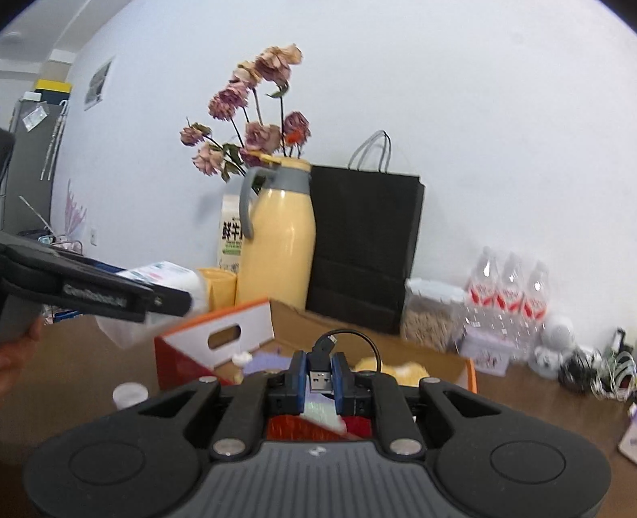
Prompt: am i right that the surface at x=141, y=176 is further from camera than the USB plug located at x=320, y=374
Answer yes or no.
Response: yes

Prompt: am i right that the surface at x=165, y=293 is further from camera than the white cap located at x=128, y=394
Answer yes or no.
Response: no

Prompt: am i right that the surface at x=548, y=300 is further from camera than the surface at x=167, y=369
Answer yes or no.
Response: yes

